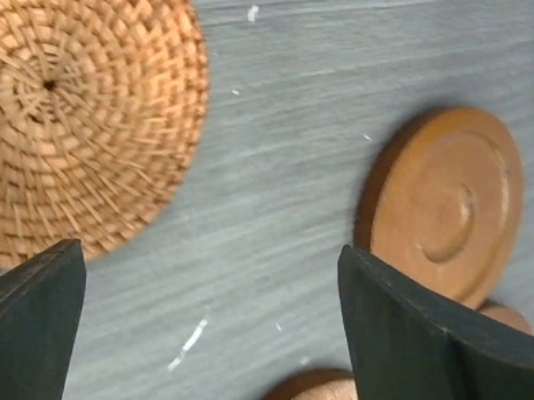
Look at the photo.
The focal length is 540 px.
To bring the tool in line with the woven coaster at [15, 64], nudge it left.
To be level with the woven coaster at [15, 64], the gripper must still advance 3.8 cm.
